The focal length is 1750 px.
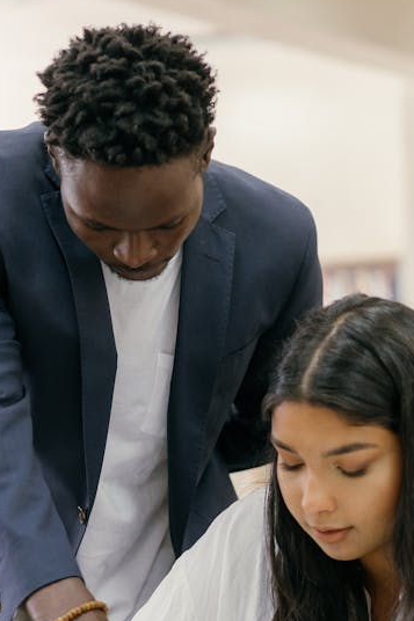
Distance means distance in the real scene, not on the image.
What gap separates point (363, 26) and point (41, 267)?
22.9 feet

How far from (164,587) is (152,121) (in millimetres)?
537

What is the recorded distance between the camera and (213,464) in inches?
86.3

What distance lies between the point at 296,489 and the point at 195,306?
14.0 inches

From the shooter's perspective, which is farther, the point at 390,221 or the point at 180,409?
the point at 390,221

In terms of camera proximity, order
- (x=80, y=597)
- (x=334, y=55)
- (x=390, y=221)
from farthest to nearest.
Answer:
(x=390, y=221), (x=334, y=55), (x=80, y=597)

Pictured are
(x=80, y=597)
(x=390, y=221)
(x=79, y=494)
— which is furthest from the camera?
(x=390, y=221)

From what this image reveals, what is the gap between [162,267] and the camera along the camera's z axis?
189cm

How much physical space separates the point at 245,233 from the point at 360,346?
0.38 metres

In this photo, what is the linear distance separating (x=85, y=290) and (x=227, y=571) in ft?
1.18

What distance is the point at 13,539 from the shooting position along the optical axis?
1.72 meters

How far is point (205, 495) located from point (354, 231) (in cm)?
908

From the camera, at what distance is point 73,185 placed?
5.89 ft

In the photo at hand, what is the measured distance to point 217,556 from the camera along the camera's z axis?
1.96m

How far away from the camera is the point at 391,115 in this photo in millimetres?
11148

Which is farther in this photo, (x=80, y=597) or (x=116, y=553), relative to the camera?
(x=116, y=553)

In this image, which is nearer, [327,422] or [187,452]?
[327,422]

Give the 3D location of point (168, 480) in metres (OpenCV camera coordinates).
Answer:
(-0.05, 0.21, 2.11)

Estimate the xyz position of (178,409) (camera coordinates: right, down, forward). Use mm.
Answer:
(-34, 118, 2074)

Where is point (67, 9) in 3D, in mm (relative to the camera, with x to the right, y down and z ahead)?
(-774, -1673, 9799)

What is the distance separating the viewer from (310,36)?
8.46 m

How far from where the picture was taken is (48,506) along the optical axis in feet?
5.78

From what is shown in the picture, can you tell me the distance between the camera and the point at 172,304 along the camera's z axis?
6.90 feet
